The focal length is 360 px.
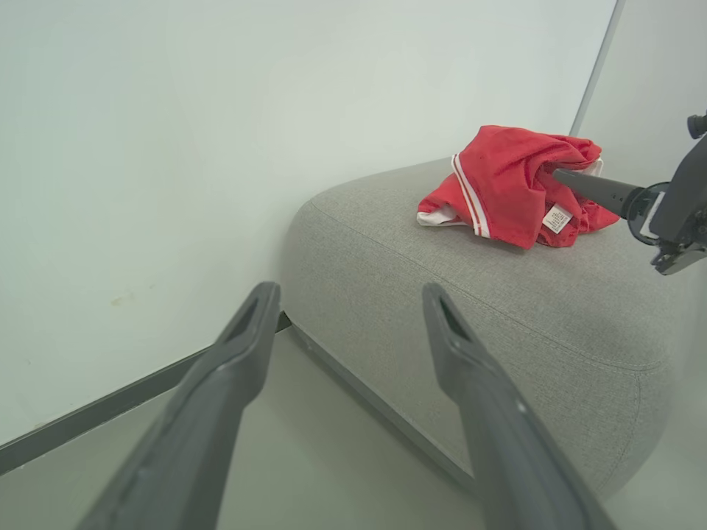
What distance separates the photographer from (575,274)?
1.385 ft

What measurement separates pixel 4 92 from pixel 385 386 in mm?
545

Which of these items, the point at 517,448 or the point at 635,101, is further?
the point at 635,101

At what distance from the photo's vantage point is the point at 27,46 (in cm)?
32.3

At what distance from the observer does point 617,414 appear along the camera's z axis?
0.336 meters

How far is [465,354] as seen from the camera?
93mm

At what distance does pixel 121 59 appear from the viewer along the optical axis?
382 mm

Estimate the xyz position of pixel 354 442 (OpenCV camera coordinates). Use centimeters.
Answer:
(0.3, 29.4, 57.8)

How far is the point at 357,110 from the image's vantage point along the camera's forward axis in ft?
2.162

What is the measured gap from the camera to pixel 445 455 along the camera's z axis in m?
0.473

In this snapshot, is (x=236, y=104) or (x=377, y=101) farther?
(x=377, y=101)

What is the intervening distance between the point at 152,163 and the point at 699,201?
0.543 meters

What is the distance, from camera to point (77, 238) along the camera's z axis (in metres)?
0.423

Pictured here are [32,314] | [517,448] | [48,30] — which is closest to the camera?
[517,448]

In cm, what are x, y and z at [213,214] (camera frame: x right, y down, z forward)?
(-21.3, -7.7, 54.3)

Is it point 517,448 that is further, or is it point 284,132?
point 284,132

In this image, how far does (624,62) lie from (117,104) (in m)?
1.353

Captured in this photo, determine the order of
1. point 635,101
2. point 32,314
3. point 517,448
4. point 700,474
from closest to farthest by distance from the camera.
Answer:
1. point 517,448
2. point 32,314
3. point 700,474
4. point 635,101

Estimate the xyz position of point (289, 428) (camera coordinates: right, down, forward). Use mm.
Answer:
(-107, 276, 585)

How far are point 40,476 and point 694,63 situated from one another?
66.54 inches

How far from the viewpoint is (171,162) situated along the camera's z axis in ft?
1.535

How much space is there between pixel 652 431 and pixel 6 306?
0.719 m

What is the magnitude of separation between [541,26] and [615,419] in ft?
3.294
